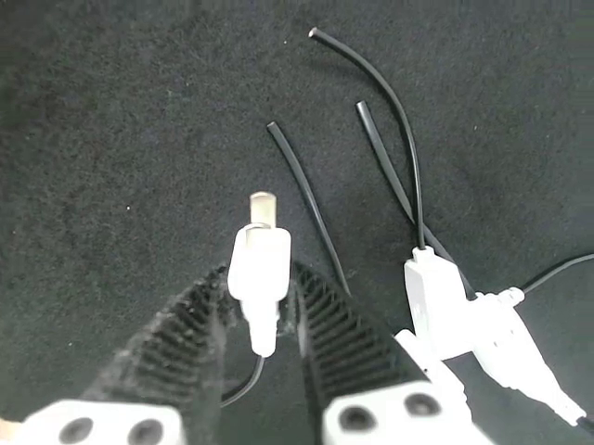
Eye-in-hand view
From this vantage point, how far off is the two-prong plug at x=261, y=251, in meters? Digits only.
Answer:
0.120
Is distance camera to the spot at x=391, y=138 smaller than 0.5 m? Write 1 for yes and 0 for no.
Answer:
1
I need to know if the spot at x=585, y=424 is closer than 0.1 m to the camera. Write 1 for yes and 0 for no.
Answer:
0
